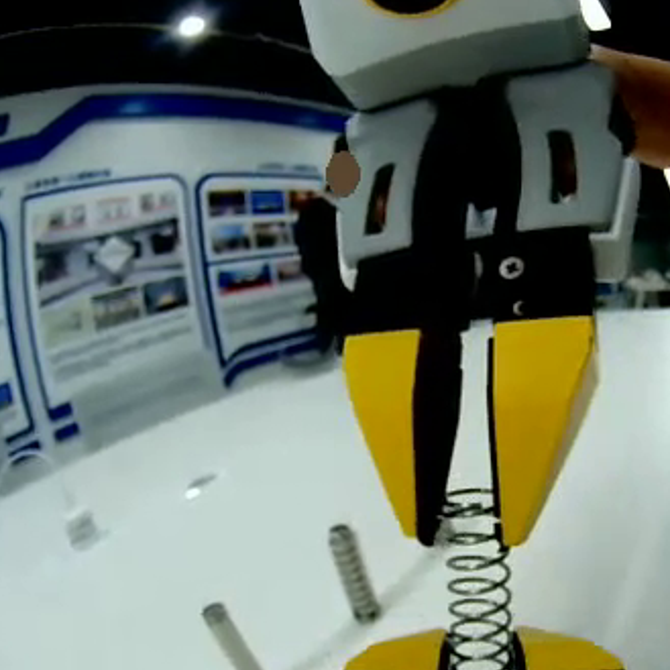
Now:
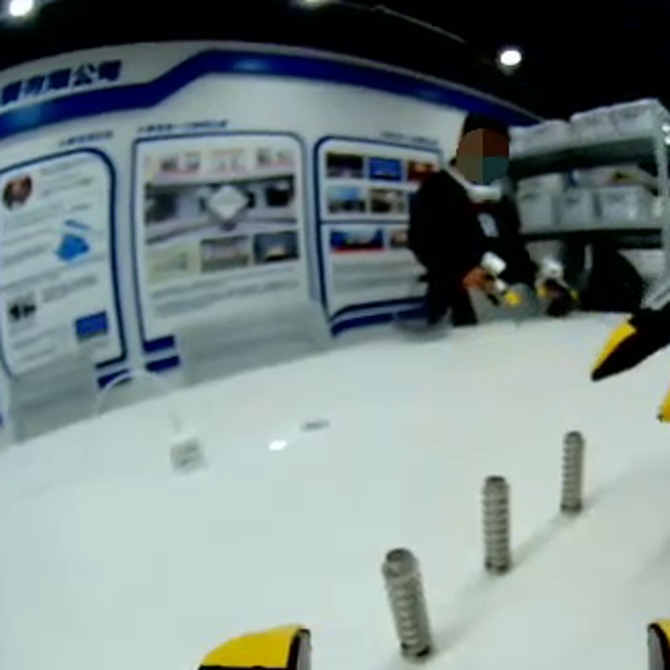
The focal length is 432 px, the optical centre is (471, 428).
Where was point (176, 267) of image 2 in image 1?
[71, 328]
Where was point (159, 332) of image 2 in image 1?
[61, 398]
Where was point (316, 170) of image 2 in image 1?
[199, 210]
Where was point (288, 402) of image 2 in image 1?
[178, 459]
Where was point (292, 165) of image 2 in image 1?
[175, 209]
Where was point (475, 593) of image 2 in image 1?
[346, 642]
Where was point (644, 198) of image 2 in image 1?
hidden
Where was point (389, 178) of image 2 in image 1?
[272, 210]
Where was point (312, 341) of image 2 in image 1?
[208, 389]
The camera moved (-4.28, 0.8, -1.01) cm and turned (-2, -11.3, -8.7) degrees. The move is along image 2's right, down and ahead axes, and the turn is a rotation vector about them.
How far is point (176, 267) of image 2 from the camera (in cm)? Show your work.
Same point in image 1: (71, 328)
Lens distortion: too large to triangulate
Depth by eye ≈ 154.0 cm
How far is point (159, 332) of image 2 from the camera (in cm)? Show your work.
Same point in image 1: (61, 398)
Lens distortion: too large to triangulate
Depth by eye ≈ 156.4 cm
